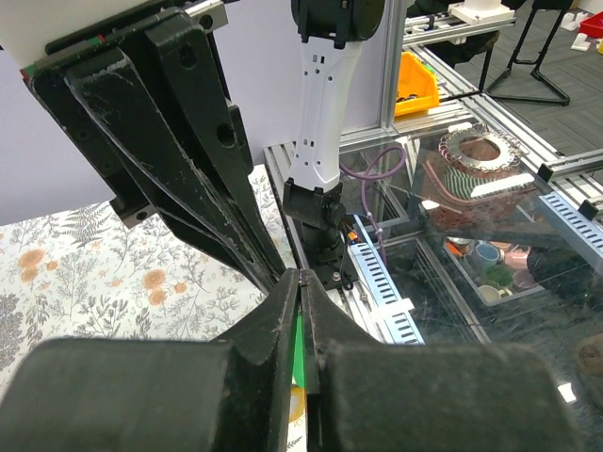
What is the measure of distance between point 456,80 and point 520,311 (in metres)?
0.72

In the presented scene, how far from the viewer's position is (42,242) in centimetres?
71.0

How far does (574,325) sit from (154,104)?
60.9 cm

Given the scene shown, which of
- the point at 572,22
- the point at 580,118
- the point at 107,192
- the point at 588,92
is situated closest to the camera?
the point at 107,192

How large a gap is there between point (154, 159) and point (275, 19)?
24.94 inches

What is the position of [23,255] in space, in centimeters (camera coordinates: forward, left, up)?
(69.1, 53.7, -4.7)

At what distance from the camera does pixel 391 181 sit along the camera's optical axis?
2.461ft

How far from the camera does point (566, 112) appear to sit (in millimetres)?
2354

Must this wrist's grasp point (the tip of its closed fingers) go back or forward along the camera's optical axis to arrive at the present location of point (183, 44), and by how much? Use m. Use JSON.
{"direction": "back", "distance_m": 0.020}

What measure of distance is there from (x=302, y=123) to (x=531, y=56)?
124.40 inches

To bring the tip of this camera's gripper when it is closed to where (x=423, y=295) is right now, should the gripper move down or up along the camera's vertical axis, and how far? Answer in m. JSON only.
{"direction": "down", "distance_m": 0.081}

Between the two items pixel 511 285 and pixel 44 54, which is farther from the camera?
pixel 511 285

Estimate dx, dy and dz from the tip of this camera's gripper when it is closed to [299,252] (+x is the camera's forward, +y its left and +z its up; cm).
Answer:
(48.9, 0.5, -1.9)

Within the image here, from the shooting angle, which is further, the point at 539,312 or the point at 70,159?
the point at 70,159

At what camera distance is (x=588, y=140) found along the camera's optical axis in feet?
7.03

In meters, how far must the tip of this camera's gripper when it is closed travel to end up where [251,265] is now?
0.03

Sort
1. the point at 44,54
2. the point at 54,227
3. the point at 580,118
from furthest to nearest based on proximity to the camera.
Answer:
the point at 580,118 → the point at 54,227 → the point at 44,54

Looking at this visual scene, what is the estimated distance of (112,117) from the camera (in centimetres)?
12.7

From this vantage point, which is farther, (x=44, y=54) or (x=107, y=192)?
(x=107, y=192)

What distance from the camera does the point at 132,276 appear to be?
636 mm

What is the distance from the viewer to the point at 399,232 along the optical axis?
0.66 metres

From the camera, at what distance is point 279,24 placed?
0.67 m

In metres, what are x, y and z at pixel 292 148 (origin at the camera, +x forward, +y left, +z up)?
(0.853, 0.027, 0.193)

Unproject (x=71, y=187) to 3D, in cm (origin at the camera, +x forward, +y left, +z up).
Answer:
(78.9, 50.7, 9.5)

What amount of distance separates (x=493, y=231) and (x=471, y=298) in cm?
15.4

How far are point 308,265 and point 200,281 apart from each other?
0.18 metres

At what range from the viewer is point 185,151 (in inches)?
5.85
